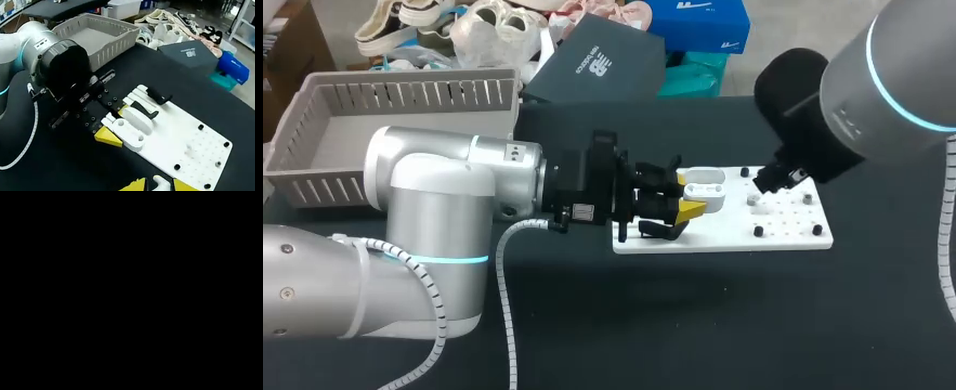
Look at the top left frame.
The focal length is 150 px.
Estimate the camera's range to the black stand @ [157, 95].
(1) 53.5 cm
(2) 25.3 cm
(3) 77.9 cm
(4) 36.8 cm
(4)
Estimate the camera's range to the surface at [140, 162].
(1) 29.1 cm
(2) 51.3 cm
(1)
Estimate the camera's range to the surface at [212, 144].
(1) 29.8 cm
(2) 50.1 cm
(1)
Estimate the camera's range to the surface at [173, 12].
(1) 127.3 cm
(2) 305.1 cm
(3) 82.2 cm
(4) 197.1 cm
(2)
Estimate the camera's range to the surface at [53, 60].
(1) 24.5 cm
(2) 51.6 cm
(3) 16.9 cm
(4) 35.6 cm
(3)
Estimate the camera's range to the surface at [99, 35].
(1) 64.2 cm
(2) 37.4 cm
(1)
